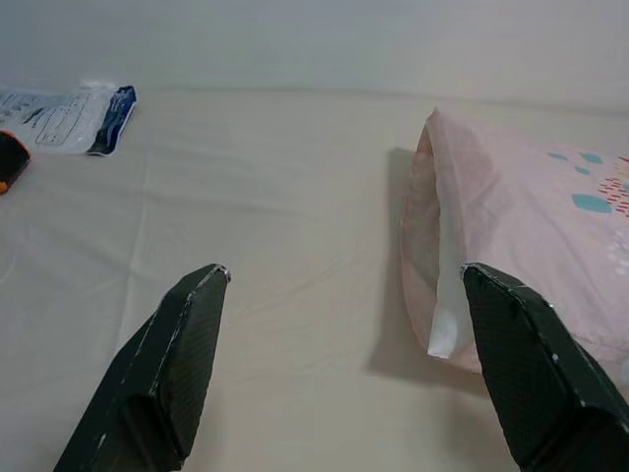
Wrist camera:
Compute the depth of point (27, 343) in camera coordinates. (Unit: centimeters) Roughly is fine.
44 cm

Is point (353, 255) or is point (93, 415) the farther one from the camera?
Point (353, 255)

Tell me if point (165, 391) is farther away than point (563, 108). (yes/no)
No

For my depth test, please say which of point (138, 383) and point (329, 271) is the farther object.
Point (329, 271)

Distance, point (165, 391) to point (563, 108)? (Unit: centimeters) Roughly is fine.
110 cm

